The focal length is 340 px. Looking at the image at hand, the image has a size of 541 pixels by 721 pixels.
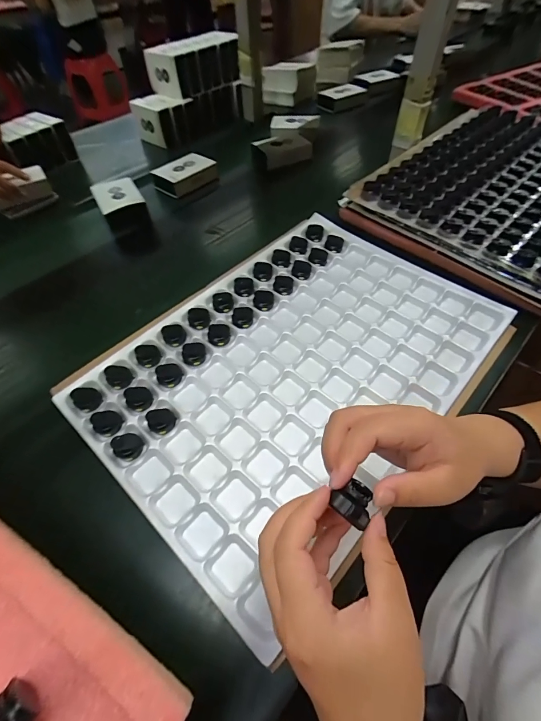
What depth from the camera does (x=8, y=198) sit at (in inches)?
25.02

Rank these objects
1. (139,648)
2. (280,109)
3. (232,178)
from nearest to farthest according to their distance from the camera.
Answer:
1. (139,648)
2. (232,178)
3. (280,109)

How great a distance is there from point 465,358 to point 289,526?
1.197 feet

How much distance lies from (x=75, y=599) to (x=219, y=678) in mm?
184

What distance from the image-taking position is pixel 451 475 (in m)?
0.222

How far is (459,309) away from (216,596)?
0.471m

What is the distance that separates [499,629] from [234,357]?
14.21 inches

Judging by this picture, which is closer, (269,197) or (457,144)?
(457,144)

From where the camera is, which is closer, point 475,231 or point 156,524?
point 156,524

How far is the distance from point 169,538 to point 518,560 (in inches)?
11.70

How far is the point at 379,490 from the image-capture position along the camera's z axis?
20.6 centimetres

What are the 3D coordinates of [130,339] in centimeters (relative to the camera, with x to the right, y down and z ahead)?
(-19.4, -2.9, 47.2)

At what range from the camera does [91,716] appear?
0.178 m

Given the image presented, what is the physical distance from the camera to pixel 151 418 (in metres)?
0.387

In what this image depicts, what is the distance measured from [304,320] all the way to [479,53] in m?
1.404

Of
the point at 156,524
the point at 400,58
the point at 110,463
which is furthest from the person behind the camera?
the point at 400,58

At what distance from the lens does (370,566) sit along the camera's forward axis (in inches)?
7.64

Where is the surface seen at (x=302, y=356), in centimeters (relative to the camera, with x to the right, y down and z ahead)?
(4.2, -0.5, 45.0)

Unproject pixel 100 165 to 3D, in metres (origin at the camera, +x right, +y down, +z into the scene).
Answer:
(-0.425, -0.488, 0.854)

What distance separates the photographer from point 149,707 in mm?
172

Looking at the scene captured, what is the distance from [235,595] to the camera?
0.297 metres

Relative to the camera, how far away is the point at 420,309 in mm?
504

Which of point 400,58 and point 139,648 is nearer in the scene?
point 139,648
